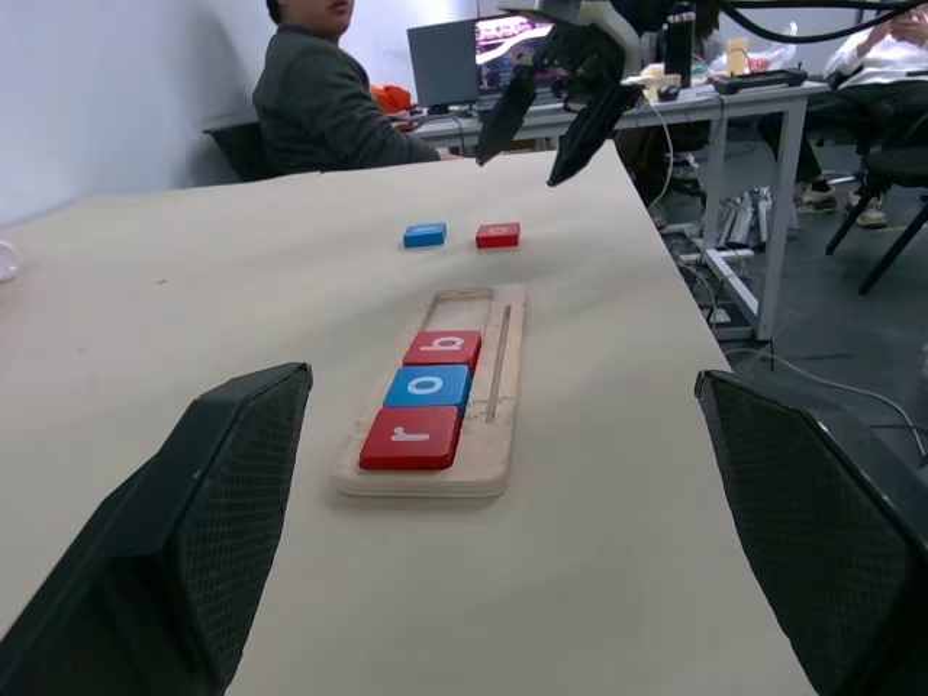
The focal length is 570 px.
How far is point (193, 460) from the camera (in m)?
0.064
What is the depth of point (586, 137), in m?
0.341
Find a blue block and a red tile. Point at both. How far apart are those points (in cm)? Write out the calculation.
Blue block: at (421, 235), depth ≈ 41.7 cm
Red tile: at (408, 438), depth ≈ 18.9 cm
Offset across the image ≈ 11.4 cm
Depth offset = 41.7 - 18.9 = 22.8 cm
Straight-line distance = √(offset across the image² + depth offset²) = √(11.4² + 22.8²) = 25.5 cm
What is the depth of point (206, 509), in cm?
6.2
